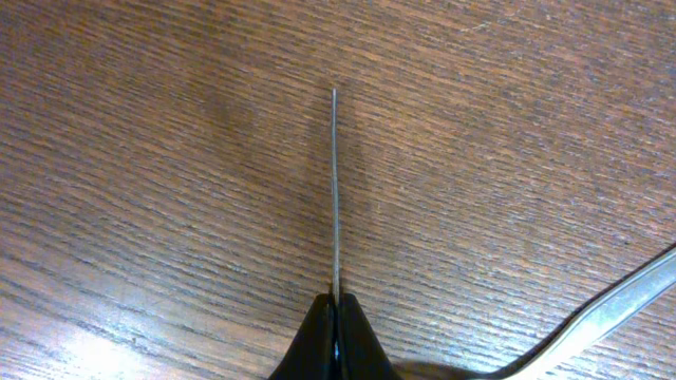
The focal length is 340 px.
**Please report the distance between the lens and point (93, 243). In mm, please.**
99 millimetres or so.

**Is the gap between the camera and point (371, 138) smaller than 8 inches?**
Yes.

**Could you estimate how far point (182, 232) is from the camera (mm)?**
The camera is 99 millimetres from point (182, 232).

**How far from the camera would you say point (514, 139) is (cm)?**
Depth: 9.7 centimetres.

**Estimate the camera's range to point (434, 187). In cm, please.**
Close to 9.8 centimetres.

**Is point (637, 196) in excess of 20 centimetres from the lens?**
No.

